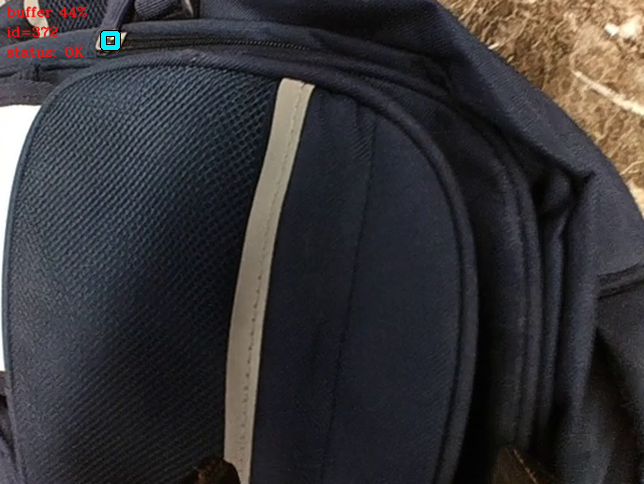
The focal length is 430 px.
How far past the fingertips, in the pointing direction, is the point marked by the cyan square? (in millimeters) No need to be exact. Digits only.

99

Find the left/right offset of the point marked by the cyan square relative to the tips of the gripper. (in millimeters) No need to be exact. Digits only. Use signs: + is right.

-104

